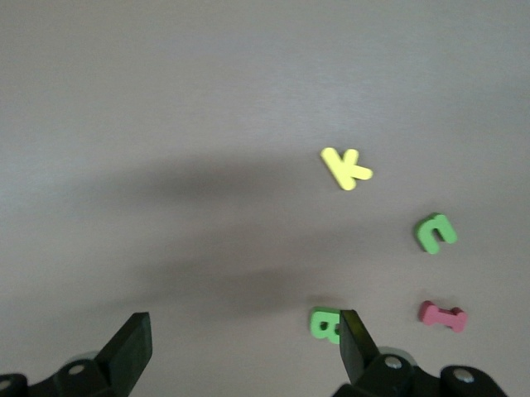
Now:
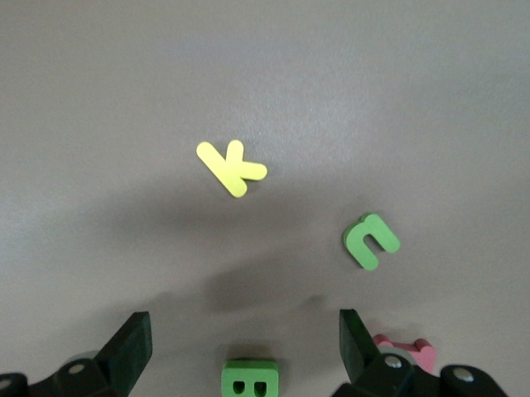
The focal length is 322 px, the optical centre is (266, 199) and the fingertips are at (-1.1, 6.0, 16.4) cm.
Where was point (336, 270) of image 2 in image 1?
[406, 251]
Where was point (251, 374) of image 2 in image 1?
[333, 317]
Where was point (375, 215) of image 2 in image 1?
[442, 215]
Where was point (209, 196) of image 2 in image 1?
[323, 186]
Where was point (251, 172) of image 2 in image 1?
[360, 173]
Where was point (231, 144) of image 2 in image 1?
[349, 151]
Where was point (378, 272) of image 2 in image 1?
[437, 255]
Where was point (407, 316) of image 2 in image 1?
[450, 289]
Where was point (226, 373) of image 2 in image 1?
[316, 315]
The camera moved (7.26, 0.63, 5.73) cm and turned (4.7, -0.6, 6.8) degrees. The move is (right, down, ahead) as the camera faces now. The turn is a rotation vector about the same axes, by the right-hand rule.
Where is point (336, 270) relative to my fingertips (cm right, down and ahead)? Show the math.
Match in image 1: (406, 251)
Lens distortion: small
Corrected for the turn = (406, 251) rotated by (-4.7, 0.6, -6.8) degrees = (419, 261)
Parallax in x = 419 − 336 = 83 px
Pixels from centre = 419 − 266 = 153 px
Depth = (focal length × move right − pixels from centre × move ahead) / parallax = (322 × 7.26 − 153 × 5.73) / 83 = (2337.72 − 876.69) / 83 = 1461.03 / 83 = 17.6 cm
Right of the camera = (x − centre x) × depth / focal length = (336 − 266) × 17.6 / 322 = 3.8 cm
Down from the camera = (y − centre y) × depth / focal length = (270 − 199) × 17.6 / 322 = 3.9 cm
From the fingertips = (right, down, depth) − fingertips = (3.8, 3.9, 17.6) − (-1.1, 6.0, 16.4) = (4.9, -2.1, 1.2) cm
Between the fingers? no
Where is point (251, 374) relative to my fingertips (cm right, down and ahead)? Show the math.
Match in image 1: (333, 317)
Lens distortion: small
Corrected for the turn = (333, 317) rotated by (-4.7, 0.6, -6.8) degrees = (354, 339)
Parallax in x = 354 − 251 = 103 px
Pixels from centre = 354 − 266 = 88 px
Depth = (focal length × move right − pixels from centre × move ahead) / parallax = (322 × 7.26 − 88 × 5.73) / 103 = (2337.72 − 504.24) / 103 = 1833.48 / 103 = 17.8 cm
Right of the camera = (x − centre x) × depth / focal length = (251 − 266) × 17.8 / 322 = -0.8 cm
Down from the camera = (y − centre y) × depth / focal length = (374 − 199) × 17.8 / 322 = 9.7 cm
From the fingertips = (right, down, depth) − fingertips = (-0.8, 9.7, 17.8) − (-1.1, 6.0, 16.4) = (0.3, 3.7, 1.4) cm
Between the fingers? no
